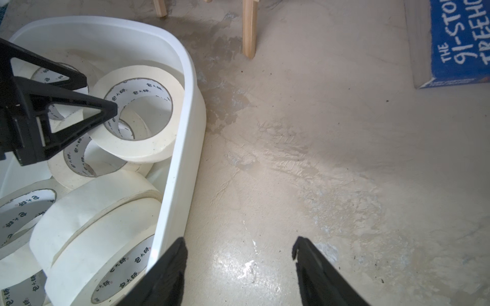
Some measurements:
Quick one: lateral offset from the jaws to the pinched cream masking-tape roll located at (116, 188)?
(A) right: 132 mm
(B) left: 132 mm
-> B
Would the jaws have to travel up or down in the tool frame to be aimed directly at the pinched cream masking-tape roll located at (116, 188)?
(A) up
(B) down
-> B
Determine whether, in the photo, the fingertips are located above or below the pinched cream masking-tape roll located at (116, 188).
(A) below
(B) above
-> A
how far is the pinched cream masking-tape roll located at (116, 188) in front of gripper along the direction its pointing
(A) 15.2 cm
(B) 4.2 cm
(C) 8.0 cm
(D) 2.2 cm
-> C
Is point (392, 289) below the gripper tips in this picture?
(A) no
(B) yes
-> B
